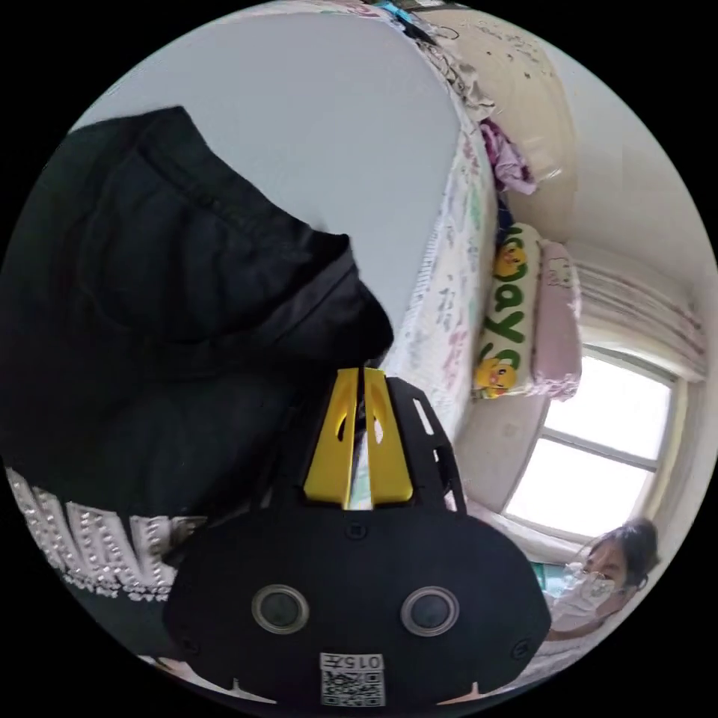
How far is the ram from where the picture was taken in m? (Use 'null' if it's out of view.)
null

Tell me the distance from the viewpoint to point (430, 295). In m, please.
About 0.376 m.

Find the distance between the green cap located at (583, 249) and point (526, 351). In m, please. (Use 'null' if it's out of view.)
null

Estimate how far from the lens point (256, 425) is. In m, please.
About 0.148 m.

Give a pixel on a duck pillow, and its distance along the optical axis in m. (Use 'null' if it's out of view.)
(508, 314), 0.880 m

